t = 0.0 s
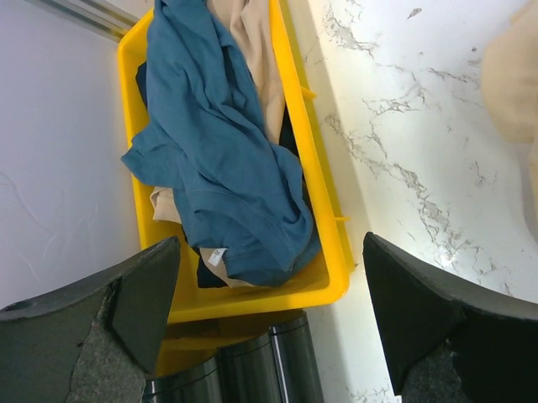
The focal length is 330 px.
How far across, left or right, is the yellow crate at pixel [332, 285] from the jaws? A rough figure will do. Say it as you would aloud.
Right: forty-six millimetres.

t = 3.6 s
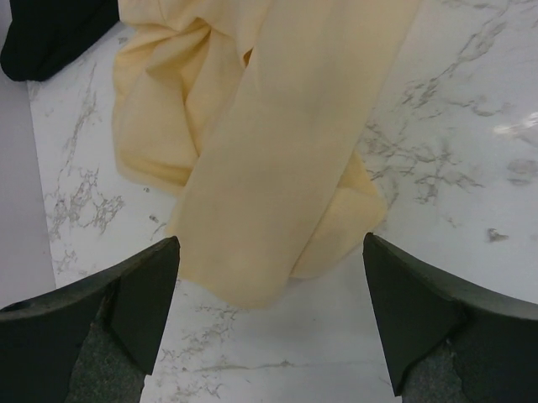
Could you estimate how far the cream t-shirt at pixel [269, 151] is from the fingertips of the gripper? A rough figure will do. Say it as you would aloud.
Fifty millimetres.

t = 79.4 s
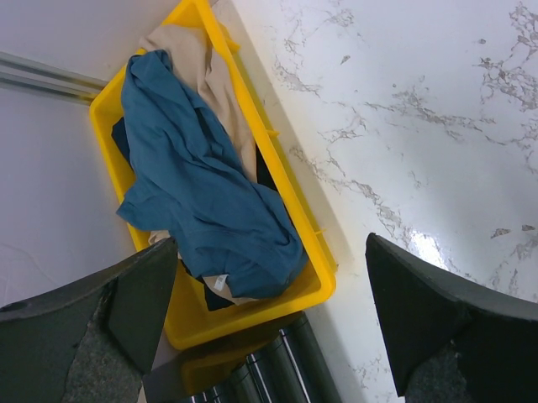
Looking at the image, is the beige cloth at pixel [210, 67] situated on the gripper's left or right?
Left.

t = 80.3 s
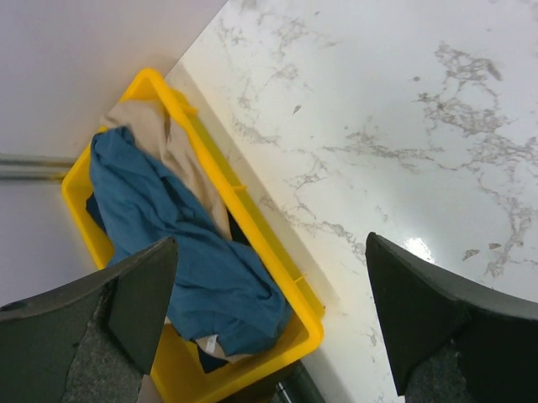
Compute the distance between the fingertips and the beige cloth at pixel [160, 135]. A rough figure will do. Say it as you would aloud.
Two hundred seventy-four millimetres.

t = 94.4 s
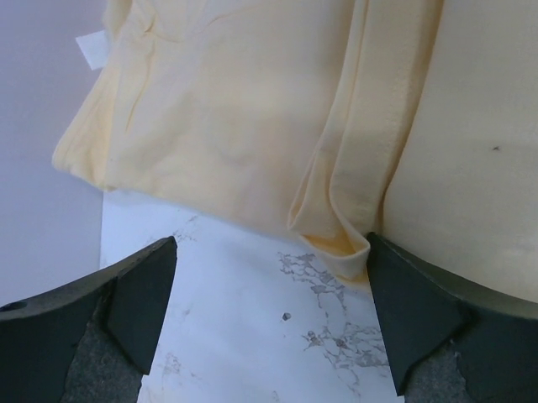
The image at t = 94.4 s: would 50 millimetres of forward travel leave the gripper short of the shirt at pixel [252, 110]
Yep.

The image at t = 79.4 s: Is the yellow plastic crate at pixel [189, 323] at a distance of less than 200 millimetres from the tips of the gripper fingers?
Nope.

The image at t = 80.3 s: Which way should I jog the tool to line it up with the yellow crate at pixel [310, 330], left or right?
Right.

